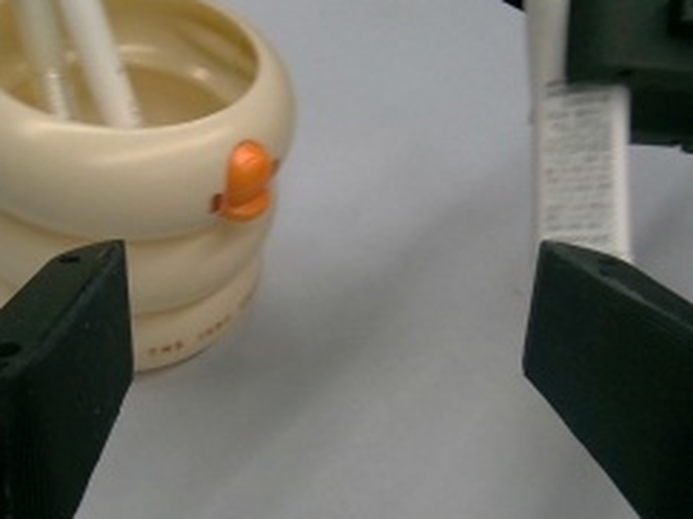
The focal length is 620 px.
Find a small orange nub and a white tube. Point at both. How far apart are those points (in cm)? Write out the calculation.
Small orange nub: pixel (252, 163), depth ~ 15.9 cm
White tube: pixel (577, 112), depth ~ 13.6 cm
Offset across the image ~ 7.3 cm
Depth offset = 15.9 - 13.6 = 2.3 cm
Total distance = sqrt(offset across the image**2 + depth offset**2) = sqrt(7.3**2 + 2.3**2) = 7.7 cm
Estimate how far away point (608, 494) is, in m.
0.221
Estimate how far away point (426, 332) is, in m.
0.253
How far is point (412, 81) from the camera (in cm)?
37.9
